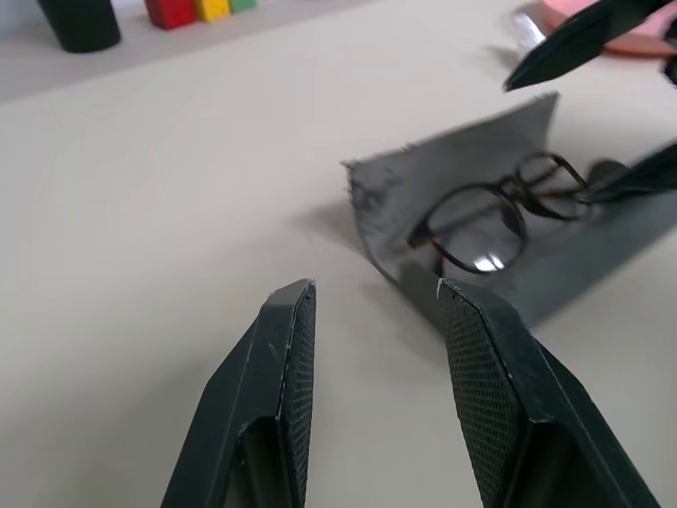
The depth of pixel column 259, row 376 is 2.6 inches.
Between pixel column 475, row 198 and pixel column 205, row 427, the lens is nearest to pixel column 205, row 427.
The estimated depth of pixel column 644, row 259 from the camera is 8.7 inches.
A string stretched from pixel column 475, row 198 to pixel column 633, row 264 would measure 3.5 inches.
